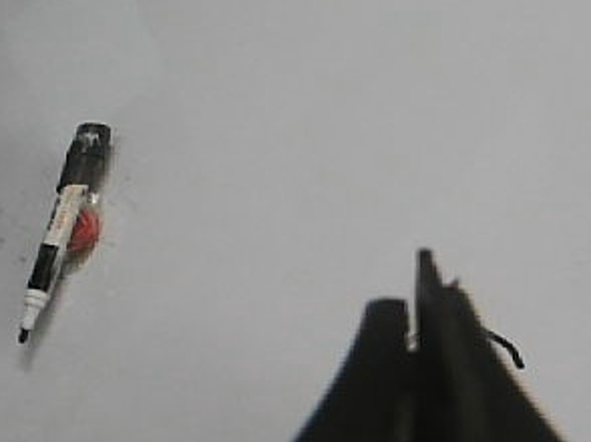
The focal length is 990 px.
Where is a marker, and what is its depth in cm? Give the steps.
Pixel: (91, 147)
Edges: (42, 307), (97, 122)
Span in pixels = √((97 − 42)² + (307 − 122)²) = 193 px
Real span ≈ 11.9 cm
Depth = focal length × real span ÷ span in pixels = 990 × 11.9 ÷ 193 = 61.0 cm
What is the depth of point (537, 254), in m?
0.474
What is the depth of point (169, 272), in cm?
58.7
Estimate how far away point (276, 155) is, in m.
0.586
